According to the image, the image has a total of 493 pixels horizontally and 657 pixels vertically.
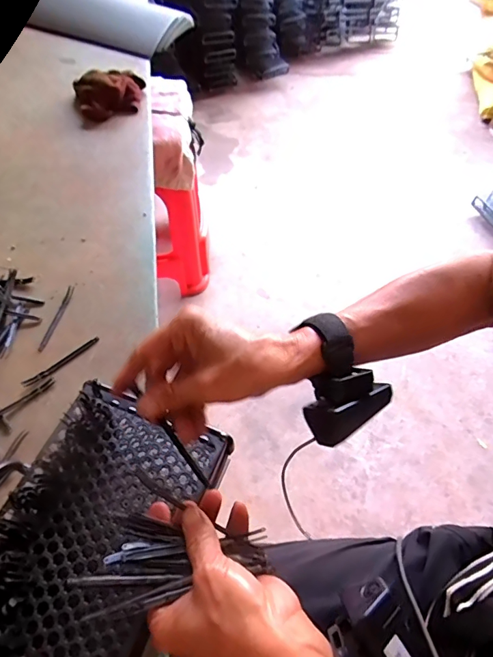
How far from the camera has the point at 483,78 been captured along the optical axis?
171.5 cm

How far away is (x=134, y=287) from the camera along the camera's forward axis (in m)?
0.573

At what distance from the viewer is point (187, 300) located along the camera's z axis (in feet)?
4.156

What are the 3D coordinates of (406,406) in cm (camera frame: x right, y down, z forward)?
(41.8, 20.4, 113.8)

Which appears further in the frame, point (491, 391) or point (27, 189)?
point (491, 391)

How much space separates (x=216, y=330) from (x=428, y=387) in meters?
0.995

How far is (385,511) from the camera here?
39.12 inches

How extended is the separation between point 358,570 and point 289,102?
1.760m

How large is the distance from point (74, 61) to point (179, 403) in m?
0.880

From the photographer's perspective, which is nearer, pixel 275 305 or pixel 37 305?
pixel 37 305

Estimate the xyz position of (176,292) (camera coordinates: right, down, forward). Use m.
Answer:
(-0.199, -0.102, 1.241)

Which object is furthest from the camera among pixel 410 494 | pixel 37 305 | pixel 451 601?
pixel 410 494

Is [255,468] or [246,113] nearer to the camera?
[255,468]

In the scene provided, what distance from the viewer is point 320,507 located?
0.976 metres

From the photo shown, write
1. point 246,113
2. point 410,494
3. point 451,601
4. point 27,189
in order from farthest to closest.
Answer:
point 246,113 → point 410,494 → point 27,189 → point 451,601

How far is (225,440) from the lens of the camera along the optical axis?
0.378m

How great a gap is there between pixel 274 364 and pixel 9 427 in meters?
0.327

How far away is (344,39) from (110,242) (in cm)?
179.2

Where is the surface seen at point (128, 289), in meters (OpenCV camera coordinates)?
(-0.155, -0.050, 0.570)

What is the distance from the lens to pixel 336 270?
55.81 inches

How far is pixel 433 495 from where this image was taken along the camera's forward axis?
3.340 ft

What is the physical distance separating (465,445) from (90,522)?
1.000 m

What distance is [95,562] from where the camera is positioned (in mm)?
326
